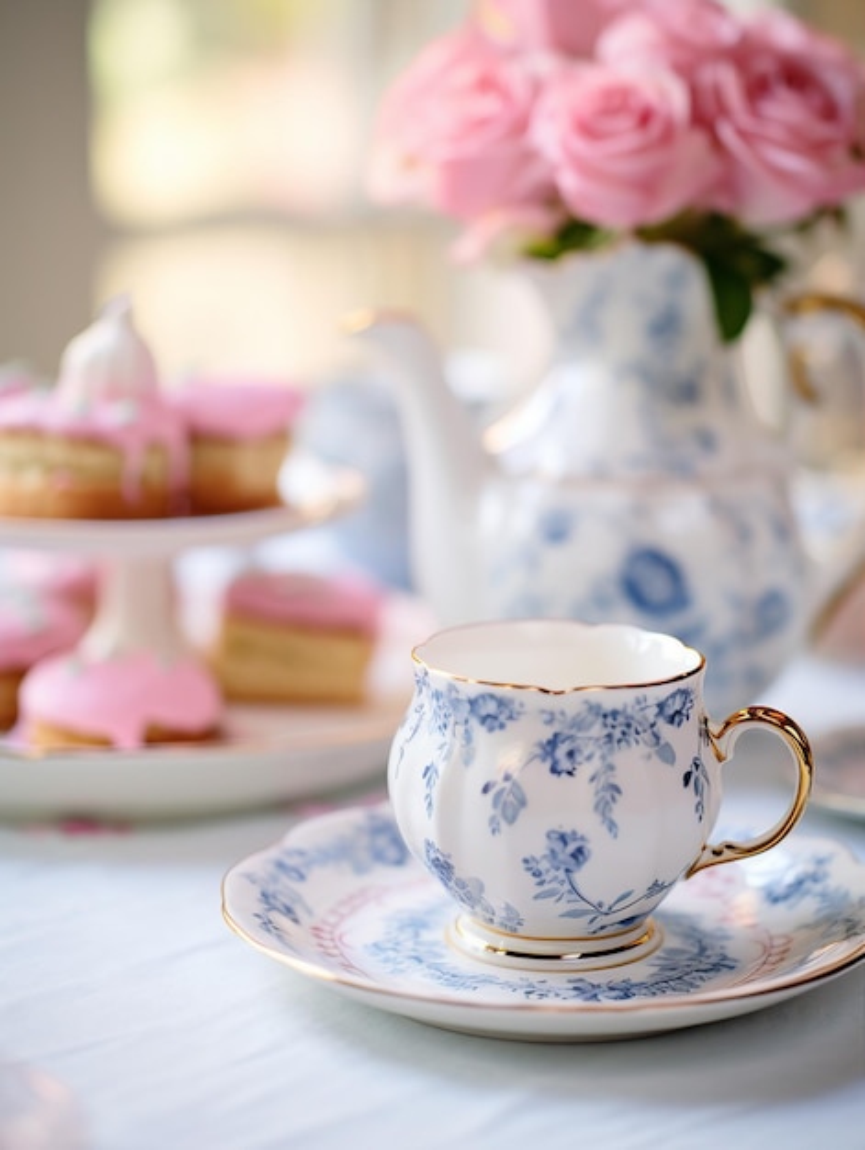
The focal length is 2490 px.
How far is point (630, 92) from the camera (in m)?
0.785
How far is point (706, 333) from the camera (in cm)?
82.5
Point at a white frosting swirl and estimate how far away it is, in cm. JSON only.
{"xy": [107, 360], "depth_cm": 83.6}
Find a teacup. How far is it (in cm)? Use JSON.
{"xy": [568, 785], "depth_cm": 63.1}
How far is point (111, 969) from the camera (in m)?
0.665
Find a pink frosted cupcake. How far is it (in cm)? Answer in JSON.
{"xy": [118, 702], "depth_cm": 79.8}
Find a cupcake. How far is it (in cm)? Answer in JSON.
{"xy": [235, 441], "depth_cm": 87.2}
